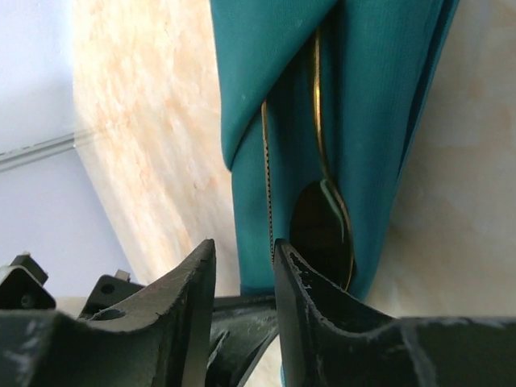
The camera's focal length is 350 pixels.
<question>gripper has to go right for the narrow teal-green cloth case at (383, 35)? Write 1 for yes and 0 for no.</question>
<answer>1</answer>
